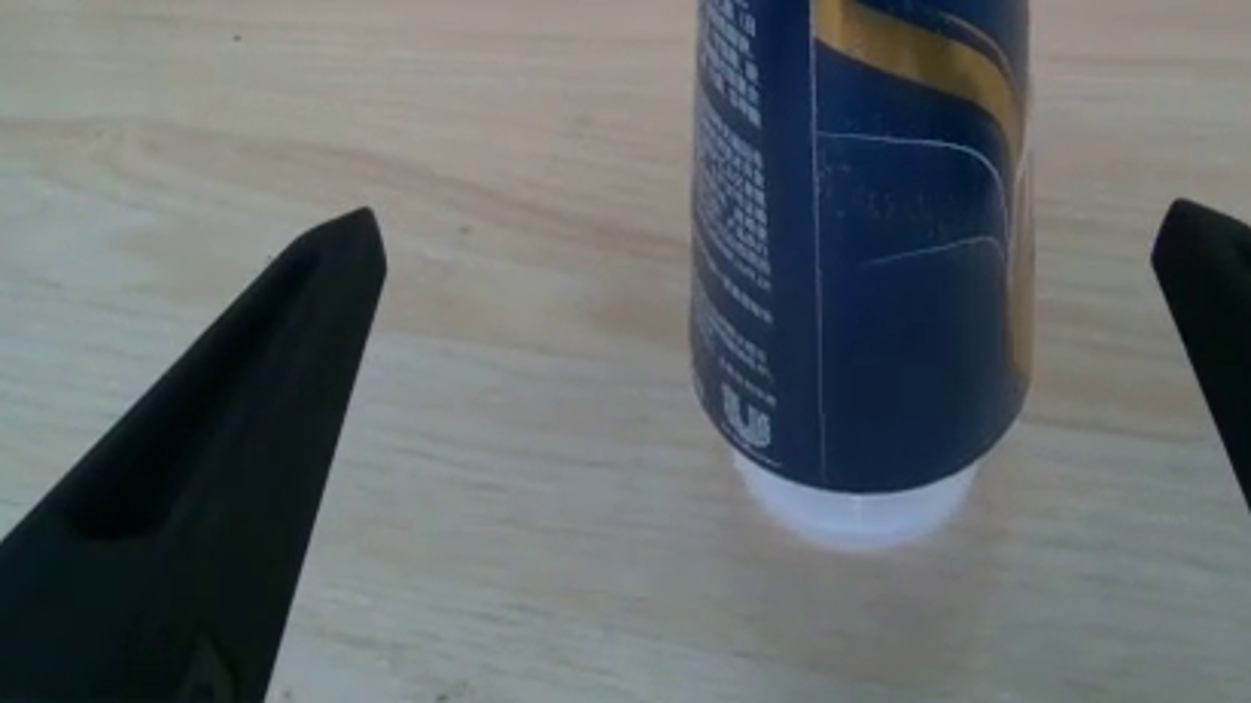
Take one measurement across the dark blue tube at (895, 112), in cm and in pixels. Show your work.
Real size ≈ 3.7 cm
Edge pixels: (698, 112), (1024, 112)
Size in the image = 1024 - 698 = 326 px
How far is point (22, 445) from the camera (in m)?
0.219
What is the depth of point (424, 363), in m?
0.224
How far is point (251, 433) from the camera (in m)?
0.085
